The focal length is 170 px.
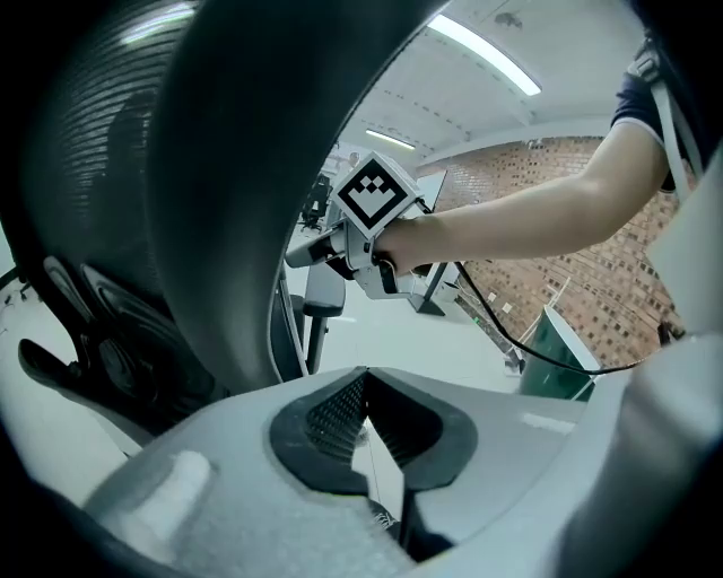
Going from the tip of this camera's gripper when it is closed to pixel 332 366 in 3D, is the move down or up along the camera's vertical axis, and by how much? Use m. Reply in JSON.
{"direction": "down", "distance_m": 0.384}

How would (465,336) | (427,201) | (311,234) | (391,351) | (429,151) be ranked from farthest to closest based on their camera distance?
(429,151) > (311,234) > (427,201) > (465,336) > (391,351)

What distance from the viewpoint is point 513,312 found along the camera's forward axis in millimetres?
1435

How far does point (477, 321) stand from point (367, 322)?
4.858 feet

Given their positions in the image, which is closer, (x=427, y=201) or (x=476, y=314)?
(x=476, y=314)

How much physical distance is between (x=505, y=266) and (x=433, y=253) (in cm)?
210.7

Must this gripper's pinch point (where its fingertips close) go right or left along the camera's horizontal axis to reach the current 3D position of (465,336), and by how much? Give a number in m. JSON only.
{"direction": "right", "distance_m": 1.013}

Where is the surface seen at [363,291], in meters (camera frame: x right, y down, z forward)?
(-0.003, 0.061, 1.734)

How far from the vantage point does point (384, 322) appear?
1.38m

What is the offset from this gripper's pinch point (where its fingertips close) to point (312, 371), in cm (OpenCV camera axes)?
(-13.7, 16.5, 28.7)

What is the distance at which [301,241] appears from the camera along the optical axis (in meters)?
2.64

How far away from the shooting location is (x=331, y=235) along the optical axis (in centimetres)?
19.8

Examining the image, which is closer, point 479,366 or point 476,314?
point 479,366

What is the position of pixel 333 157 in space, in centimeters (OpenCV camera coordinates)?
(-74.2, -322.2, 366.1)

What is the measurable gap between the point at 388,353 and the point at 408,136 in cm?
485.3

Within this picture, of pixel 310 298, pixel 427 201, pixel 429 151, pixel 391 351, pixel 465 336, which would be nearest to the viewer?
pixel 310 298

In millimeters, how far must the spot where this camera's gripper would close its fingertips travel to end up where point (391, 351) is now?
1082

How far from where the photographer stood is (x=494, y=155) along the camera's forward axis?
69.98 inches

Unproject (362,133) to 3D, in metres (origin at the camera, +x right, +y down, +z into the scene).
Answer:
(-0.036, -3.871, 3.494)

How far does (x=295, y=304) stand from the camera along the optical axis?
0.50 m

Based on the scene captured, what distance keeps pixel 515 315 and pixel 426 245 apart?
1.97 meters

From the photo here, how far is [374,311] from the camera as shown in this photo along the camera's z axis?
1481 millimetres

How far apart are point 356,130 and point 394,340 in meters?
4.86

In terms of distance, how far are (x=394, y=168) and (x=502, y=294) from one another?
2.12 metres

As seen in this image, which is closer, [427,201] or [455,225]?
[455,225]

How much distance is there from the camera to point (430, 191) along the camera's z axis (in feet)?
7.74

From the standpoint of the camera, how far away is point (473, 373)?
1.09 meters
